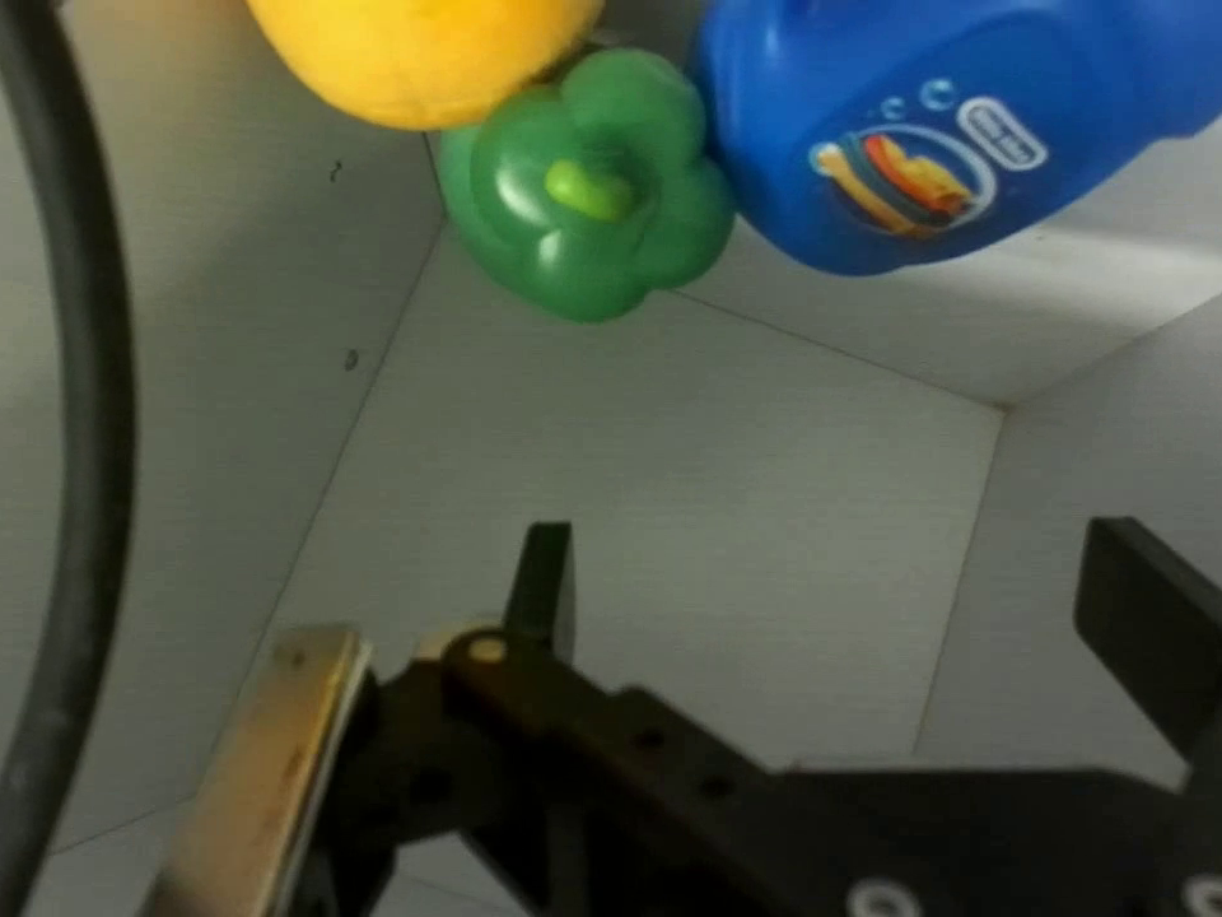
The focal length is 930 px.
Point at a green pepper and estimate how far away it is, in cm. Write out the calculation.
Pixel: (588, 199)
Edges: (539, 85), (644, 296)
Size in pixels = √((644 − 539)² + (296 − 85)²) = 236 px
True size ≈ 4.6 cm
Distance = focal length × true size ÷ size in pixels = 930 × 4.6 ÷ 236 = 18.1 cm
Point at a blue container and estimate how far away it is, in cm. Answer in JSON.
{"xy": [922, 119], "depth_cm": 15.2}
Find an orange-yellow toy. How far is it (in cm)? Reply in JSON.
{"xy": [413, 61], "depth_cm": 16.8}
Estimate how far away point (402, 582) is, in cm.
33.2
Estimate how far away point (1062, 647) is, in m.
0.261
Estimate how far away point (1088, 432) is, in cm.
27.8
